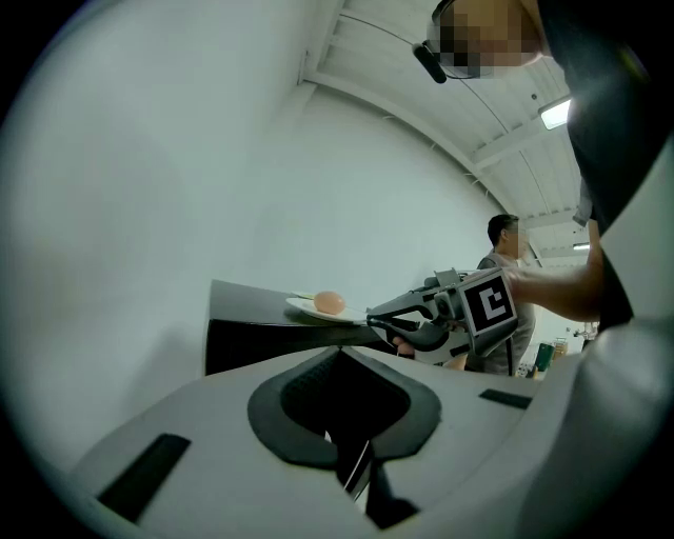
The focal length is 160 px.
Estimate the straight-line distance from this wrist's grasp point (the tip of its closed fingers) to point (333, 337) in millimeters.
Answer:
97

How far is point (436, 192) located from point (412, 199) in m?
0.358

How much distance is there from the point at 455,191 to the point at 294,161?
1587mm

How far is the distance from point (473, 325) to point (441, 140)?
196.9cm

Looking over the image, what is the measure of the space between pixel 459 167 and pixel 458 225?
783 millimetres

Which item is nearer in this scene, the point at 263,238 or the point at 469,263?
the point at 263,238

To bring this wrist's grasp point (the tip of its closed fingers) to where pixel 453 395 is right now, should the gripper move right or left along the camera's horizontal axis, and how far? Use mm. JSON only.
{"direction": "right", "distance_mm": 39}

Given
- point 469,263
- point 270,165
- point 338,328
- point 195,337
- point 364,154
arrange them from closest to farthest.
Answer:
point 338,328
point 195,337
point 270,165
point 364,154
point 469,263

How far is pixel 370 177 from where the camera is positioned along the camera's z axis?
1.063 m

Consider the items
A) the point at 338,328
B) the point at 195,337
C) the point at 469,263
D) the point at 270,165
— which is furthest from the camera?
the point at 469,263

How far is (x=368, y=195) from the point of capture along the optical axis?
1055 mm

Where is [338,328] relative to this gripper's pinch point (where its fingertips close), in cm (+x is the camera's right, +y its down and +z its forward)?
(-0.7, 2.7, 9.5)

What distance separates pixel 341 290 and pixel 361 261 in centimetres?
23.0

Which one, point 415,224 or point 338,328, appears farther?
point 415,224

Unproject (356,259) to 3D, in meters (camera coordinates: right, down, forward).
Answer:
(0.124, -0.063, 1.027)

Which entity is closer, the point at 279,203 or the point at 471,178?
the point at 279,203

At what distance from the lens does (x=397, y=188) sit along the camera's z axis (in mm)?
1134

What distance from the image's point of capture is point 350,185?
1015 millimetres

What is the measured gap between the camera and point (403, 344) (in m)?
0.182

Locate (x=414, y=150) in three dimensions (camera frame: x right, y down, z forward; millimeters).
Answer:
(723, -1122, 1205)

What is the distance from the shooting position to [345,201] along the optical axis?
1.005 meters

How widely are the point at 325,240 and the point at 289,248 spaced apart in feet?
0.748

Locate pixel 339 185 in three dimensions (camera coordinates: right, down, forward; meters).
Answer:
(0.014, -0.558, 0.992)

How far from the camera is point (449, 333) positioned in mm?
147

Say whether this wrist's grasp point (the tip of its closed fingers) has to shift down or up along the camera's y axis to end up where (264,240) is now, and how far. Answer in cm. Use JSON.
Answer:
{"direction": "up", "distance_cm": 21.5}

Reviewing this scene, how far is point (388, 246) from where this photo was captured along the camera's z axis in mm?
1101

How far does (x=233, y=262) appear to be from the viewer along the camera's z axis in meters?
0.783
